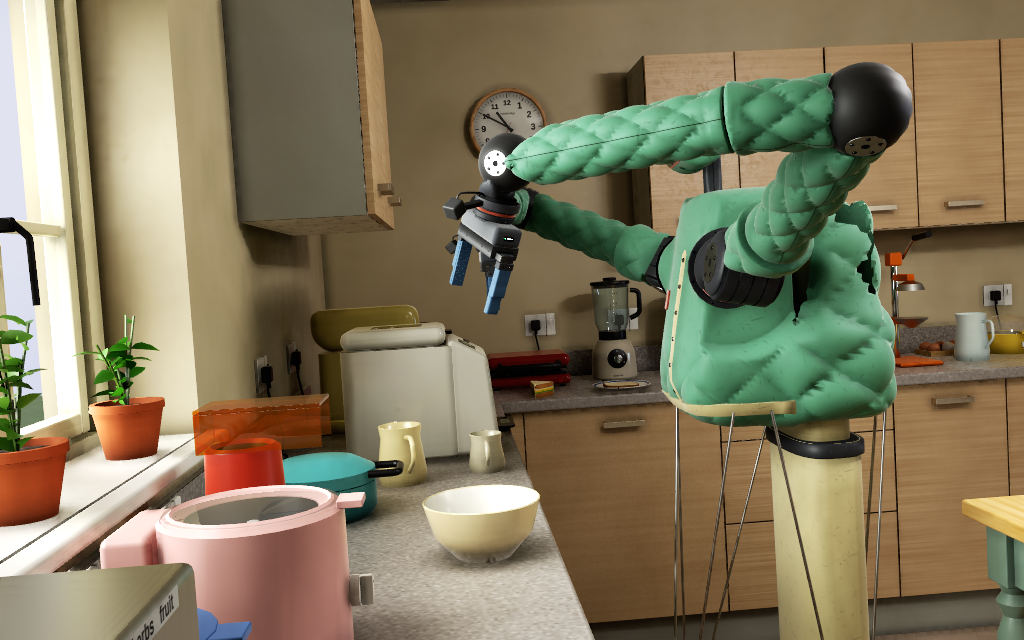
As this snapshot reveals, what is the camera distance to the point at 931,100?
3.444 m

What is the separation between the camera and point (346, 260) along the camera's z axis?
364.5cm

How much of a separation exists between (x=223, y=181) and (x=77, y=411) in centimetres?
64.7

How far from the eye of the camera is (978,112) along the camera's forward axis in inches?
136.15

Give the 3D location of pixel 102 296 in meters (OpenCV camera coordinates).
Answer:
(-0.757, -0.043, 1.740)

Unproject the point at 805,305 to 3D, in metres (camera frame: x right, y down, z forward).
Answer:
(0.568, -0.028, 1.821)

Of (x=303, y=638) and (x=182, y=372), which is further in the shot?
(x=182, y=372)

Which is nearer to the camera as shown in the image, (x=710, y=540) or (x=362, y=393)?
(x=362, y=393)

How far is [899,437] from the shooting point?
3.207m

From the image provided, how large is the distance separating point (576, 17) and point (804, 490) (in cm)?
235.0

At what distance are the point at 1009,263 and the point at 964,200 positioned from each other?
0.544 m

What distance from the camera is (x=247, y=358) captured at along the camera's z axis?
86.98 inches

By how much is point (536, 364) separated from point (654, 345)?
631 mm

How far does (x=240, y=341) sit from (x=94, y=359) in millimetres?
478

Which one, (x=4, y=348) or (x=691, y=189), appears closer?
(x=4, y=348)

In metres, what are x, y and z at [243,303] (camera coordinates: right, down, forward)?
(-0.629, -0.039, 2.204)

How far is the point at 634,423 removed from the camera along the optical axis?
122.35 inches

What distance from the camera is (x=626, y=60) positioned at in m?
3.681

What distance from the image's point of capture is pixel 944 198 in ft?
11.368

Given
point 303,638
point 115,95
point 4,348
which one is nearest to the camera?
point 303,638

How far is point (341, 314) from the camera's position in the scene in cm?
265.5

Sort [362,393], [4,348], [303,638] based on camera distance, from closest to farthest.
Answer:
[303,638], [4,348], [362,393]

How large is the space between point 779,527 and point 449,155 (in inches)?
83.03
